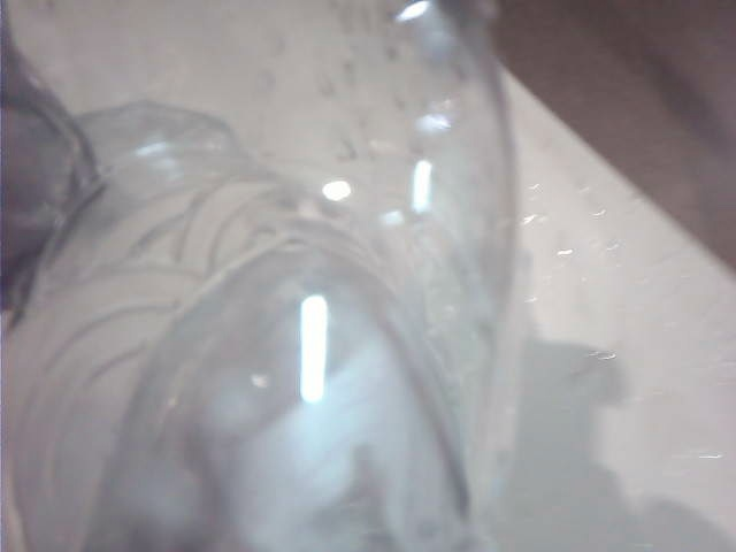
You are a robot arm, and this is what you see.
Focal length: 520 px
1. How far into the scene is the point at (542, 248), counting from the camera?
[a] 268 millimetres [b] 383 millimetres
a
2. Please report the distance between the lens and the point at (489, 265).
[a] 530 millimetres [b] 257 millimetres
b
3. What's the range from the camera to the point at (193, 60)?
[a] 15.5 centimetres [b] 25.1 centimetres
b
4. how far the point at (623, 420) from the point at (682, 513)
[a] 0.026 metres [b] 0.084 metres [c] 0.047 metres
c
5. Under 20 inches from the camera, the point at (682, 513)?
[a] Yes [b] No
a
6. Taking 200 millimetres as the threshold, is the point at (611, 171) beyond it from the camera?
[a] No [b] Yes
b
